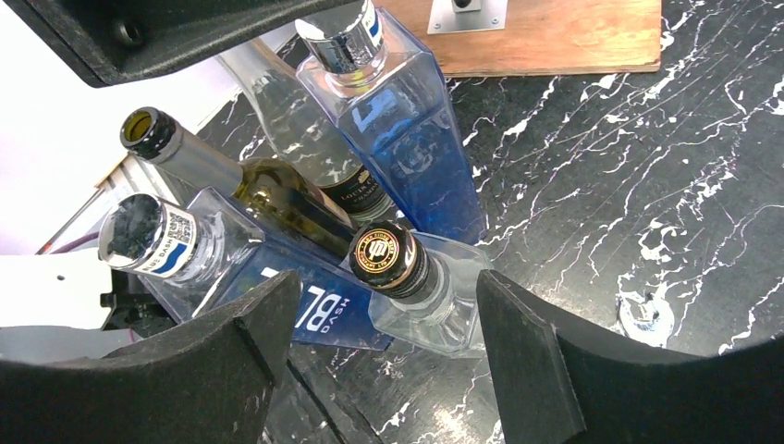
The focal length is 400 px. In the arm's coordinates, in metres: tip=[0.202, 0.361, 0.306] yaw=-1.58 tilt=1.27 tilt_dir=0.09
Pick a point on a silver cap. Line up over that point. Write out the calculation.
Silver cap: at (338, 31)
Spot straight below the gripper: (381, 280)
Gap right in the picture ≈ -0.005 m
Gap up in the picture ≈ 0.096 m
Picture right, in the arm's axes = (cos(yaw), sin(yaw)) = (cos(-1.58), sin(-1.58)) = (-0.009, -1.000)
Picture up, in the arm's axes = (-sin(yaw), cos(yaw)) = (1.000, -0.009)
Move = gap right × picture right + gap up × picture up = -0.005 × (-0.009, -1.000) + 0.096 × (1.000, -0.009) = (0.096, 0.004) m
Goal = tip + move = (0.202, 0.361) + (0.096, 0.004) = (0.298, 0.365) m
Distance to move = √(0.096² + 0.004²) = 0.096 m
Lined up to begin with (within 0.02 m)? 0.096 ≥ 0.02, so no
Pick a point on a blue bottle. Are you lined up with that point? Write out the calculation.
Blue bottle: at (202, 253)
Spot straight below the gripper: (381, 280)
Gap right in the picture ≈ -0.079 m
Gap up in the picture ≈ 0.016 m
Picture right, in the arm's axes = (cos(yaw), sin(yaw)) = (cos(-1.58), sin(-1.58)) = (-0.009, -1.000)
Picture up, in the arm's axes = (-sin(yaw), cos(yaw)) = (1.000, -0.009)
Move = gap right × picture right + gap up × picture up = -0.079 × (-0.009, -1.000) + 0.016 × (1.000, -0.009) = (0.017, 0.079) m
Goal = tip + move = (0.202, 0.361) + (0.017, 0.079) = (0.219, 0.440) m
Distance to move = √(0.017² + 0.079²) = 0.081 m
Lined up (within 0.02 m)? 0.081 ≥ 0.02, so no
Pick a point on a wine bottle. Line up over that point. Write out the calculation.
Wine bottle: at (281, 199)
Spot straight below the gripper: (381, 280)
Gap right in the picture ≈ -0.108 m
Gap up in the picture ≈ 0.091 m
Picture right, in the arm's axes = (cos(yaw), sin(yaw)) = (cos(-1.58), sin(-1.58)) = (-0.009, -1.000)
Picture up, in the arm's axes = (-sin(yaw), cos(yaw)) = (1.000, -0.009)
Move = gap right × picture right + gap up × picture up = -0.108 × (-0.009, -1.000) + 0.091 × (1.000, -0.009) = (0.092, 0.107) m
Goal = tip + move = (0.202, 0.361) + (0.092, 0.107) = (0.294, 0.468) m
Distance to move = √(0.092² + 0.107²) = 0.141 m
Lined up to begin with (within 0.02 m)? 0.141 ≥ 0.02, so no
